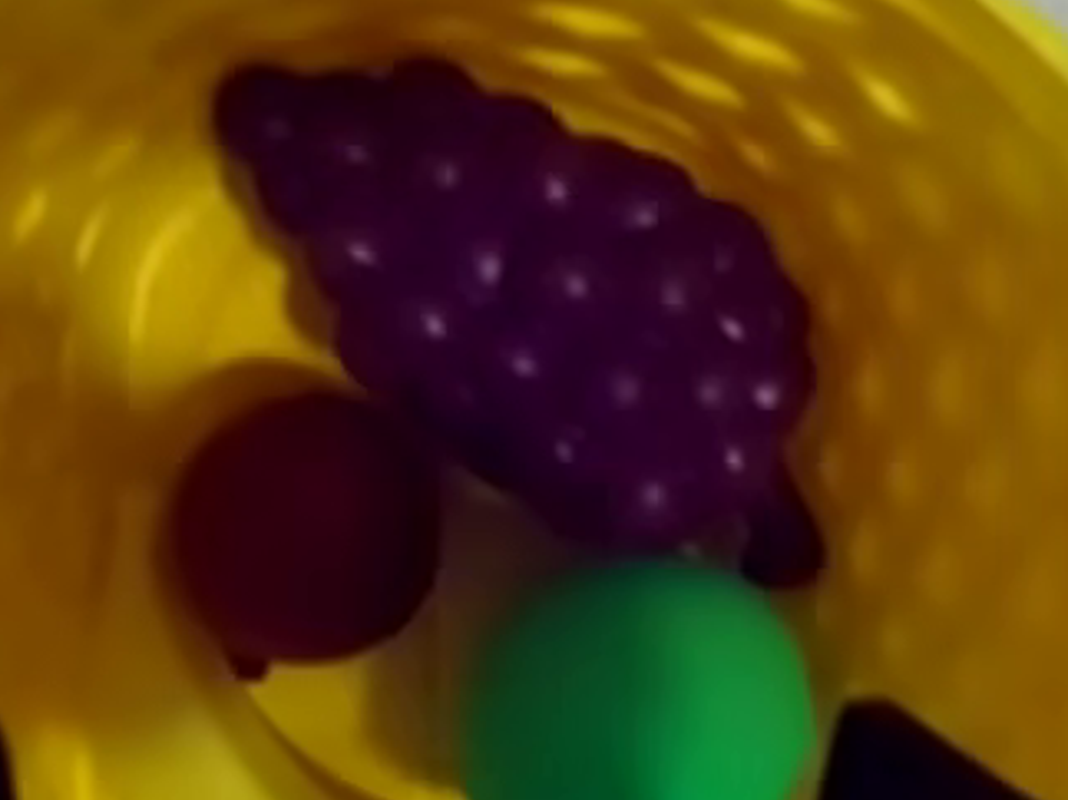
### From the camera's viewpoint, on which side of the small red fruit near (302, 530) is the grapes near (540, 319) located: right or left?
right

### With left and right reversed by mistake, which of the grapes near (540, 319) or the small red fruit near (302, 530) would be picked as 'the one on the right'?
the small red fruit

